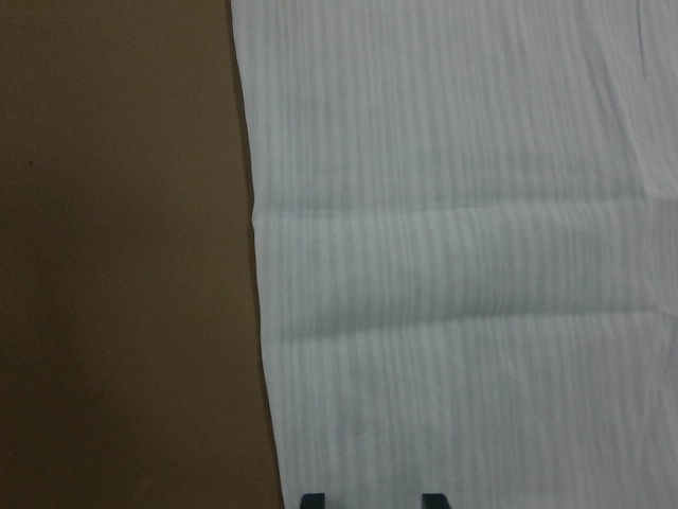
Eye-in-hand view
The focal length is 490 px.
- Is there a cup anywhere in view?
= No, there's no cup.
- For the log: distance between the fabric @ (467,266) and the surface at (350,113), in mm?
= 70
- What depth does the camera see the surface at (430,278) at, in mm?
= 170
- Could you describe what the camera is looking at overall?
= A pale, faintly striped piece of cloth with visible creases covers the right and middle of the view. It lies on a plain brown surface, which shows on the left. Two small dark tips, probably the gripper's, poke in at the bottom edge.
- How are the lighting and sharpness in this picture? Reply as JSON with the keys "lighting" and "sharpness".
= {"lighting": "dim", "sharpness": "slightly soft"}
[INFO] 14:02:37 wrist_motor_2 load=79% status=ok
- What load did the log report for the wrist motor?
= 79%
